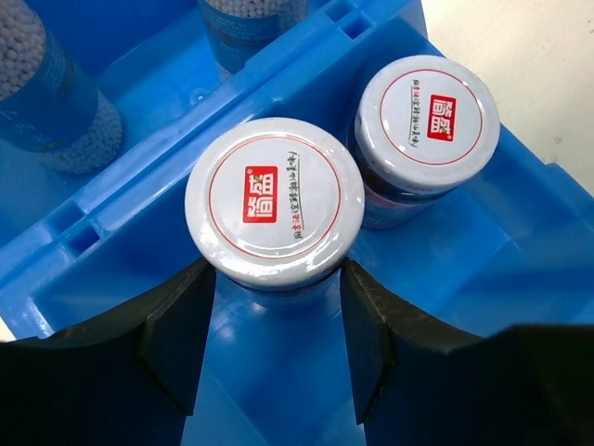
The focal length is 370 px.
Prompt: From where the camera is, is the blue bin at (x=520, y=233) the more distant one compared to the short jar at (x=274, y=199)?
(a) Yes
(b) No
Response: (a) Yes

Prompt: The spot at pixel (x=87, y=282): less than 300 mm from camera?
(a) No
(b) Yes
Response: (b) Yes

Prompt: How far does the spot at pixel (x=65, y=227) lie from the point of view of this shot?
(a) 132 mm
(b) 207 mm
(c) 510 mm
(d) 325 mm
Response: (a) 132 mm

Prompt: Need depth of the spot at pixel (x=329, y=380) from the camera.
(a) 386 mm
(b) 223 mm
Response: (b) 223 mm

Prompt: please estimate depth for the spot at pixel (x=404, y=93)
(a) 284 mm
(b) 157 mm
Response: (b) 157 mm

